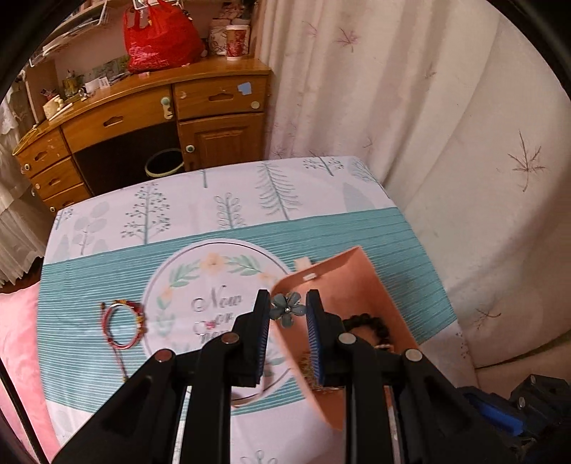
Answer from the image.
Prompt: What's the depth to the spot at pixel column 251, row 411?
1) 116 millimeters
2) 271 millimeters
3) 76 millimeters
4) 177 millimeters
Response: 4) 177 millimeters

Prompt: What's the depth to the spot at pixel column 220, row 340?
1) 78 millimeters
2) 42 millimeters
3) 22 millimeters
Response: 1) 78 millimeters

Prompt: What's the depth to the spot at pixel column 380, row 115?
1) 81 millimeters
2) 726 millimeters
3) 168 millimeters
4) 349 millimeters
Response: 4) 349 millimeters

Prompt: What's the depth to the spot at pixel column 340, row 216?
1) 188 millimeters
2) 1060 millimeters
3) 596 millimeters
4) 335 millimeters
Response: 4) 335 millimeters

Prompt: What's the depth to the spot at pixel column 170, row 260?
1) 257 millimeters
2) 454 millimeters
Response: 1) 257 millimeters

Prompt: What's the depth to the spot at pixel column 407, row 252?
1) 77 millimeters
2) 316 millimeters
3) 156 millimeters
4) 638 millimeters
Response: 2) 316 millimeters

